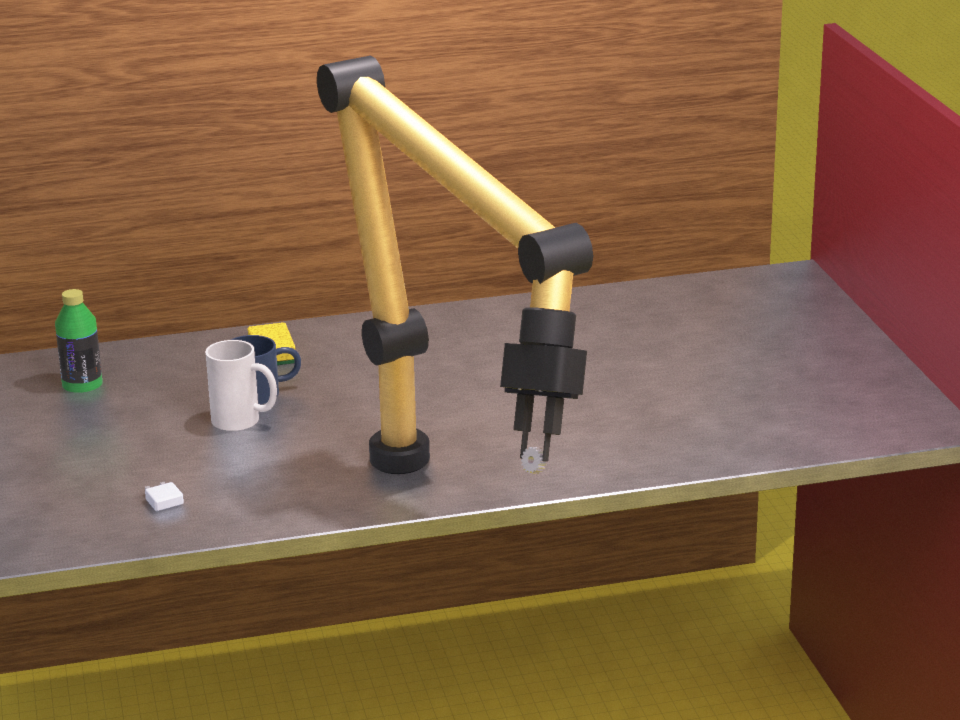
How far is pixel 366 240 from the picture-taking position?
9.224ft

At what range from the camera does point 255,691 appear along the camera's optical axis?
3.74 m

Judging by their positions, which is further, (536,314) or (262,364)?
(262,364)

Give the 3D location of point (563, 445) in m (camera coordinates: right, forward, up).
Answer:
(0.118, 2.976, -0.121)

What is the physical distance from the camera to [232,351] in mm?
3050

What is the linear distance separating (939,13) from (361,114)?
4935 millimetres

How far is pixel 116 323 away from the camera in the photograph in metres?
3.56

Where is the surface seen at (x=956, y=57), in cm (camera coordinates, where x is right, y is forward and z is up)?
(155.5, 685.2, 98.7)

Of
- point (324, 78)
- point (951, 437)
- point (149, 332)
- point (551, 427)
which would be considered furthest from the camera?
point (149, 332)

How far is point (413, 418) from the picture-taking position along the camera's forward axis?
2902 mm

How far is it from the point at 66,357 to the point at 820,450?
43.93 inches

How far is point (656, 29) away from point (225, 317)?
0.88m

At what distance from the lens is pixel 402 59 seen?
3479mm

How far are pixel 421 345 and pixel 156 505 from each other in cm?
41.6

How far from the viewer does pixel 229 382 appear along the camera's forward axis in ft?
9.84

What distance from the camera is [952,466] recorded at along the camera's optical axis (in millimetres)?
3099

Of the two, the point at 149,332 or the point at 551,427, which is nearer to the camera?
the point at 551,427

